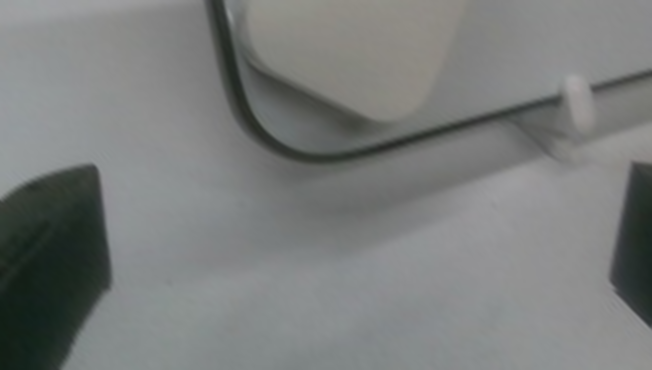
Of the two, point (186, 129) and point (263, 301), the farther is point (186, 129).
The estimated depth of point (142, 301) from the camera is 17.5 cm.
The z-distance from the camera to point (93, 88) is 23.8 cm.
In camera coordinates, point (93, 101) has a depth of 23.2 cm.
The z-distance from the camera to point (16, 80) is 23.4 cm.
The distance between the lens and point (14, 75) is 23.6 cm.
